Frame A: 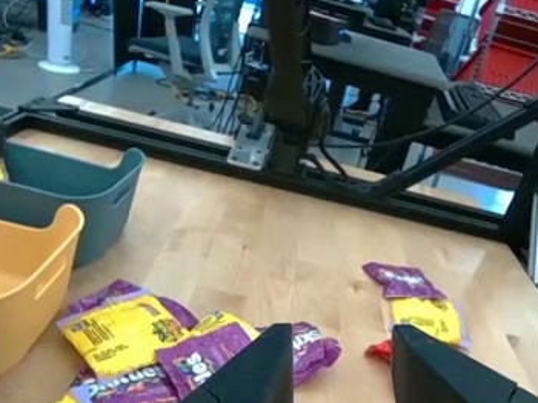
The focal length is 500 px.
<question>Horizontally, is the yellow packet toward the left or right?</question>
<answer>Left</answer>
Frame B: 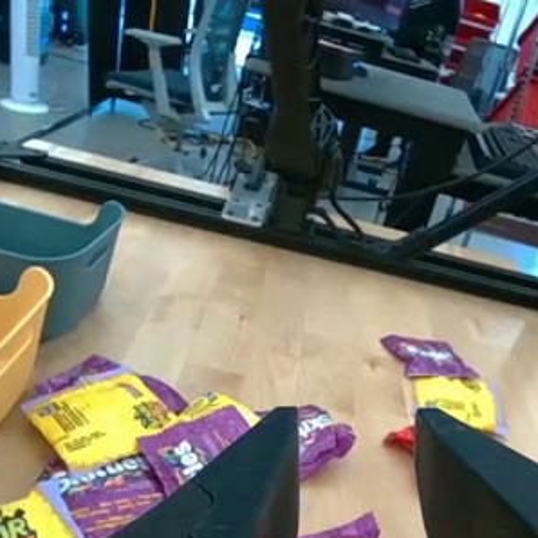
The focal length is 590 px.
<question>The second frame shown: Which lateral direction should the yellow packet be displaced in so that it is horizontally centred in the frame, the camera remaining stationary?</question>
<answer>Right</answer>
